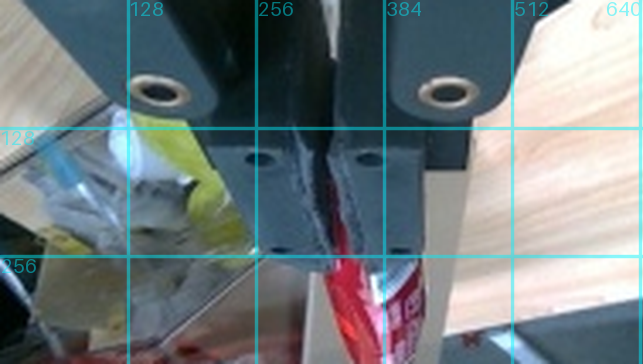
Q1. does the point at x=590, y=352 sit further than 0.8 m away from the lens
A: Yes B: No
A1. A

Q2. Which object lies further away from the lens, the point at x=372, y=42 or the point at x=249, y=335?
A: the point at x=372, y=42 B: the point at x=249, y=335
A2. B

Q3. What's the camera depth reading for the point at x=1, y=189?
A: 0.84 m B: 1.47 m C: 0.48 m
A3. C

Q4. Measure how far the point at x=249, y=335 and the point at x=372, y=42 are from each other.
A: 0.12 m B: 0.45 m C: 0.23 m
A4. C

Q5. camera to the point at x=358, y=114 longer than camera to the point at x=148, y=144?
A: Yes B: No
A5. B

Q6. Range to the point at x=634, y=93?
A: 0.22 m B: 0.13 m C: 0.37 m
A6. C

